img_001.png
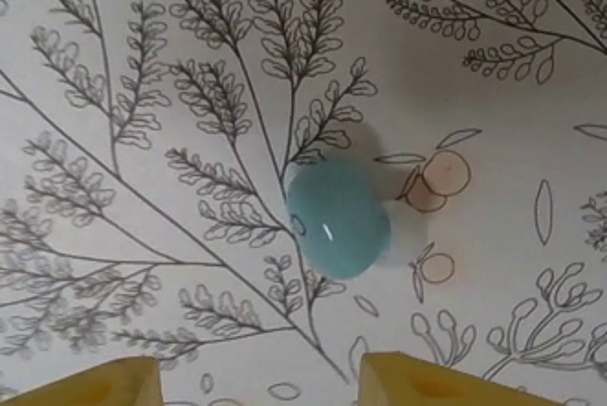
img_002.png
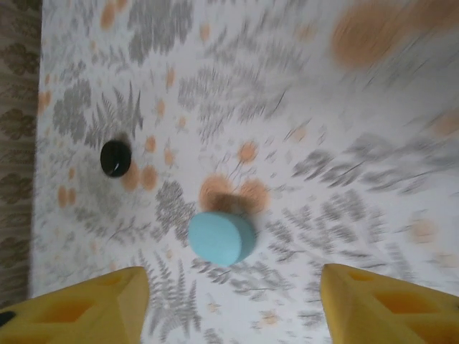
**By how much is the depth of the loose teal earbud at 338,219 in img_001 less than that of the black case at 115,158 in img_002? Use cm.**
21.8 cm

